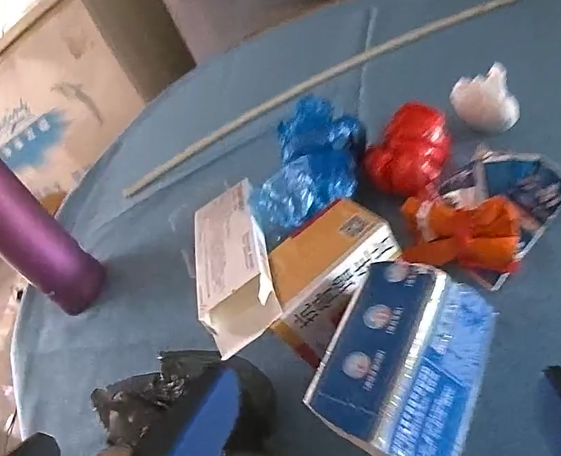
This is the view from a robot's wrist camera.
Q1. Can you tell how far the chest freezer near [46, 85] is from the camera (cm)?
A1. about 105.4cm

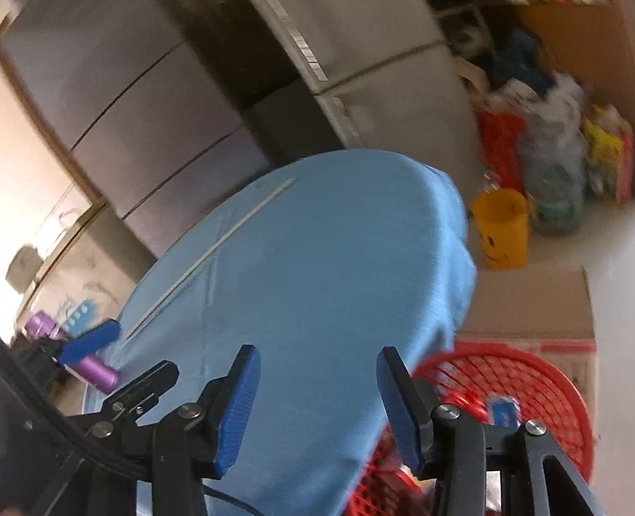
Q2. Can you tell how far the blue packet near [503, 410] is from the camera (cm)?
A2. about 26.4cm

